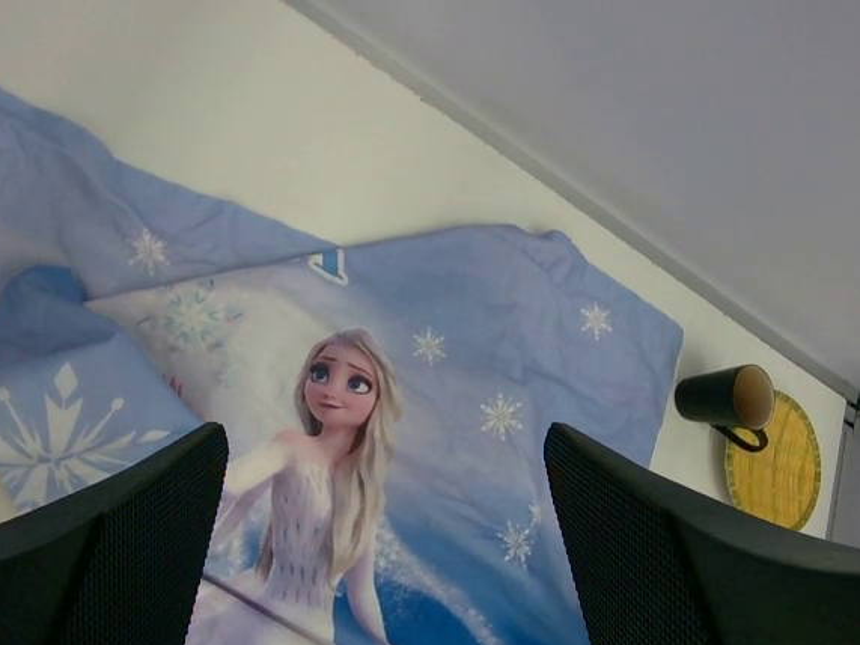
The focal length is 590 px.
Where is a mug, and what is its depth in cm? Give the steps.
Location: (729, 398)
Endpoints: (715, 428), (749, 364)
Size in pixels = sqrt((749 - 715)^2 + (428 - 364)^2) = 72 px
Physical size ≈ 7.8 cm
Depth = focal length * physical size / size in pixels = 590 * 7.8 / 72 = 63.9 cm
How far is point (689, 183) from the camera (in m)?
0.581
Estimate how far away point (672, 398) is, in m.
0.670
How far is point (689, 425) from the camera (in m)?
0.675
